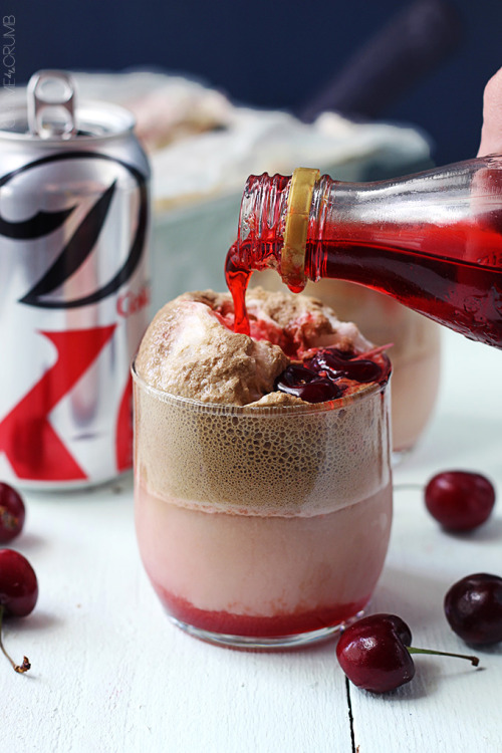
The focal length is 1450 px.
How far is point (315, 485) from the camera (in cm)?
40.3
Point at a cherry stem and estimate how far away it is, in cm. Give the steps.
Pixel: (443, 654)
Opposite edges: (407, 648), (478, 661)
Span in pixels = √((478 − 407)² + (661 − 648)²) = 72 px
Real span ≈ 2.1 cm
Distance = focal length × real span / span in pixels = 1450 × 2.1 / 72 = 42.3 cm
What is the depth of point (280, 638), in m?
0.424
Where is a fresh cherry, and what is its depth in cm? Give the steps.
Pixel: (381, 653)
Opposite edges: (336, 650), (478, 660)
Span in pixels = √((478 − 336)² + (660 − 650)²) = 142 px
Real span ≈ 3.9 cm
Distance = focal length × real span / span in pixels = 1450 × 3.9 / 142 = 39.8 cm
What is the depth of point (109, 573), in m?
0.473
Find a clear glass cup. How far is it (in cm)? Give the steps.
Pixel: (263, 512)
Opposite edges: (135, 492), (388, 534)
Span in pixels = √((388 − 135)² + (534 − 492)²) = 256 px
Real span ≈ 7.3 cm
Distance = focal length × real span / span in pixels = 1450 × 7.3 / 256 = 41.3 cm
